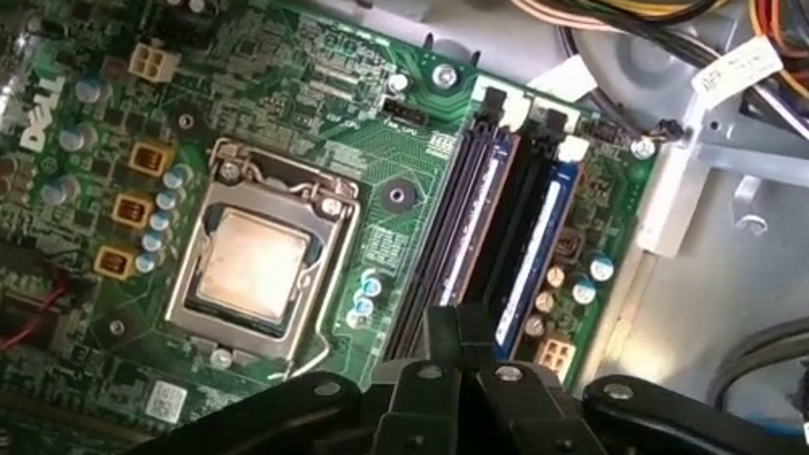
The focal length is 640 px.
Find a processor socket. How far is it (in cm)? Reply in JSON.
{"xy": [272, 236], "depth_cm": 21.2}
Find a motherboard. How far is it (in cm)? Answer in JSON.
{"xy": [222, 192], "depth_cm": 21.2}
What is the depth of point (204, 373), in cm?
22.0
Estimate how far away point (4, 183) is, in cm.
21.3
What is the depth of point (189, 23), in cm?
21.2
